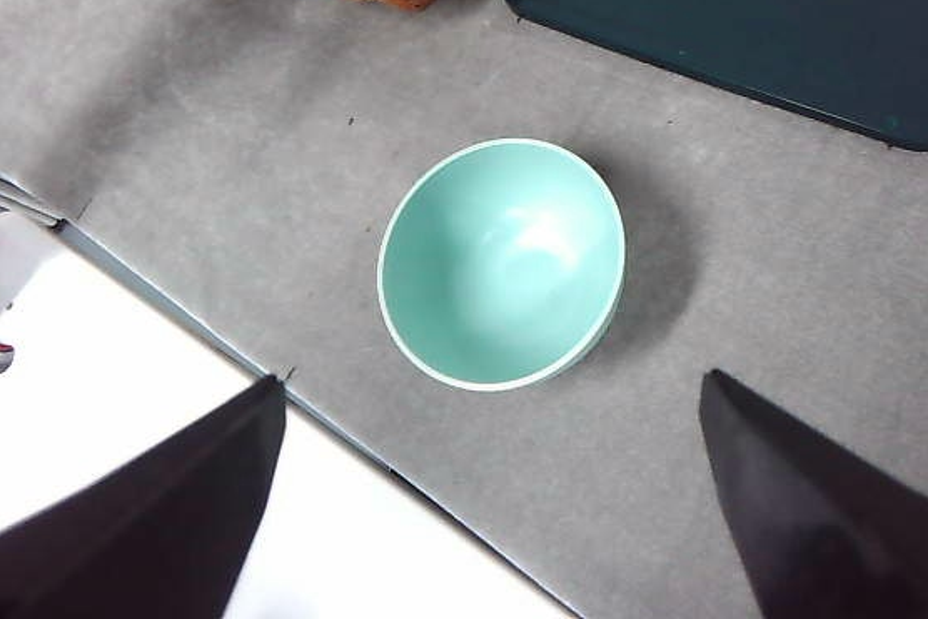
What's the remaining forward stroke to the teal bowl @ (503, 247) (cm)? 26.1 centimeters.
The gripper needs to line up with the teal bowl; what side-to-side move does that take (cm)? Right by 0.5 centimeters.
